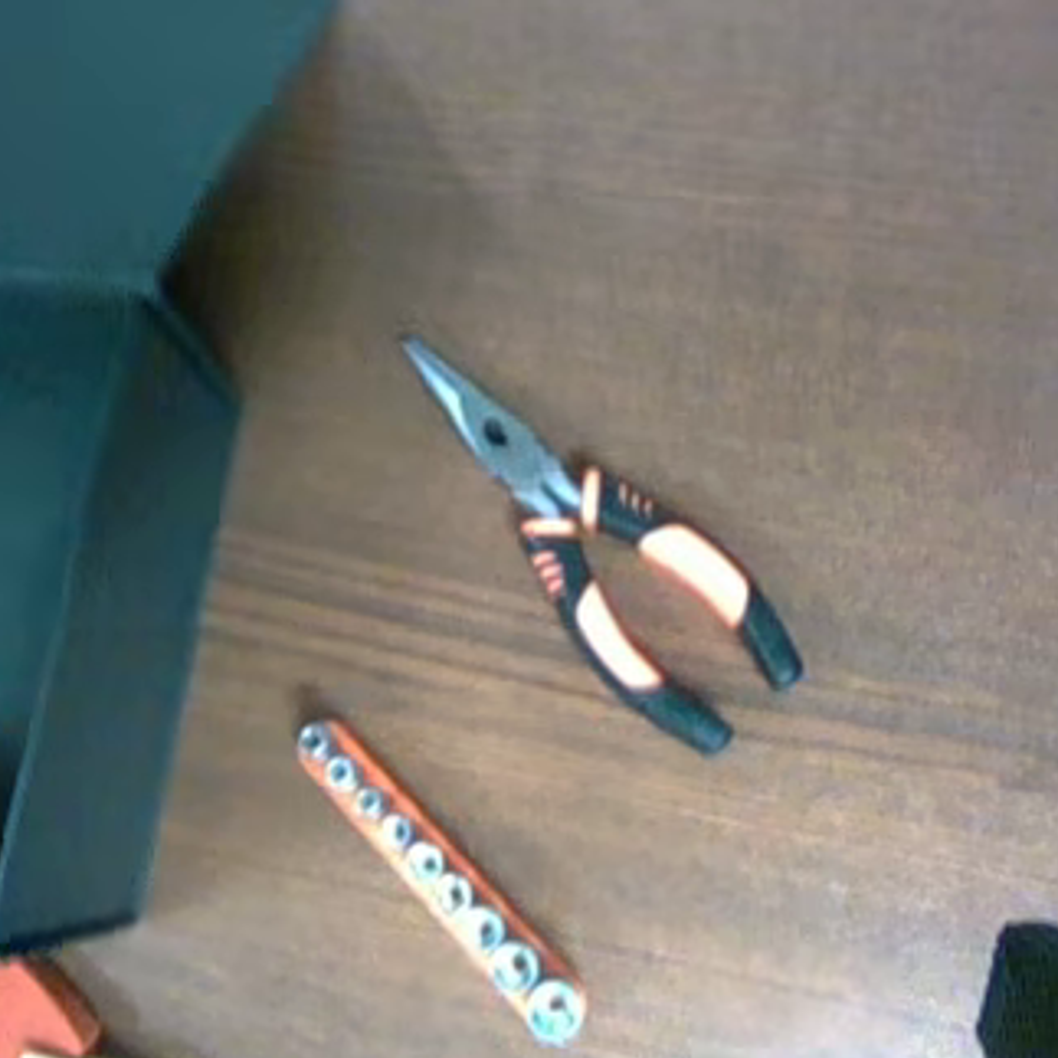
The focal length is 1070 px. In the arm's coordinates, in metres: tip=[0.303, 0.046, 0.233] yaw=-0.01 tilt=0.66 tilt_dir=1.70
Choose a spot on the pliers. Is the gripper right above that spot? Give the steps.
Pliers: at (581, 506)
Spot straight below the gripper: (558, 871)
Gap right in the picture ≈ 0.008 m
Gap up in the picture ≈ 0.113 m
Picture right, in the arm's axes = (cos(yaw), sin(yaw)) = (cos(-0.01), sin(-0.01)) = (1.000, -0.010)
Picture up, in the arm's axes = (-sin(yaw), cos(yaw)) = (0.010, 1.000)
Move = gap right × picture right + gap up × picture up = 0.008 × (1.000, -0.010) + 0.113 × (0.010, 1.000) = (0.009, 0.113) m
New position = tip + move = (0.303, 0.046) + (0.009, 0.113) = (0.312, 0.159) m
Distance to move = √(0.009² + 0.113²) = 0.113 m
Lined up (within 0.02 m)? 0.113 ≥ 0.02, so no
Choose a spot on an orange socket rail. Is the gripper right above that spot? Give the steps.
Orange socket rail: at (522, 964)
Spot straight below the gripper: (558, 871)
Gap right in the picture ≈ -0.011 m
Gap up in the picture ≈ -0.026 m
Picture right, in the arm's axes = (cos(yaw), sin(yaw)) = (cos(-0.01), sin(-0.01)) = (1.000, -0.010)
Picture up, in the arm's axes = (-sin(yaw), cos(yaw)) = (0.010, 1.000)
Move = gap right × picture right + gap up × picture up = -0.011 × (1.000, -0.010) + (-0.026) × (0.010, 1.000) = (-0.011, -0.026) m
New position = tip + move = (0.303, 0.046) + (-0.011, -0.026) = (0.292, 0.020) m
Distance to move = √((-0.011)² + (-0.026)²) = 0.028 m
Lined up (within 0.02 m)? 0.028 ≥ 0.02, so no
